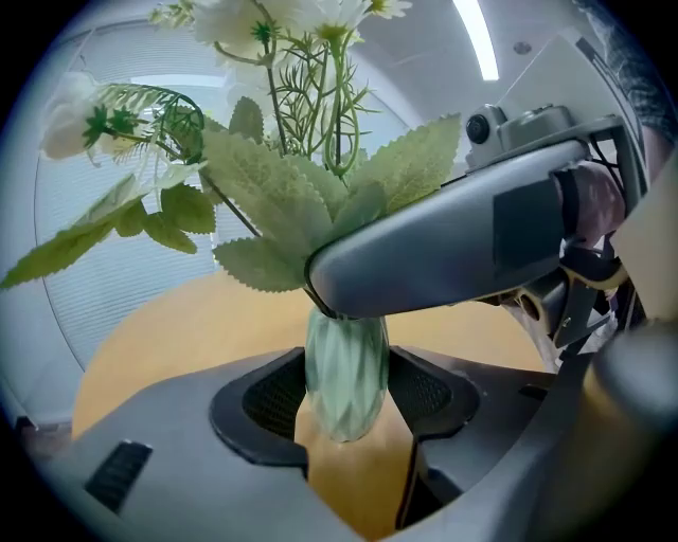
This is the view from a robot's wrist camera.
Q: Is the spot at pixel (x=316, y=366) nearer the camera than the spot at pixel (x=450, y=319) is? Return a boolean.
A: true
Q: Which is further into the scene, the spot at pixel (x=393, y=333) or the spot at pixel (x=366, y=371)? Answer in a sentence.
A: Comparing the spot at pixel (x=366, y=371) and the spot at pixel (x=393, y=333), the more distant object is the spot at pixel (x=393, y=333).
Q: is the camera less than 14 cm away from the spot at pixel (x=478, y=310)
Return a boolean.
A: false
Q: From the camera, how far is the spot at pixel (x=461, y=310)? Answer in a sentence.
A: The spot at pixel (x=461, y=310) lies at roughly 29.2 cm from the camera.
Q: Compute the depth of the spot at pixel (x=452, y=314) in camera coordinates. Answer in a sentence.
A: The scene depth at the spot at pixel (x=452, y=314) is 28.1 cm.
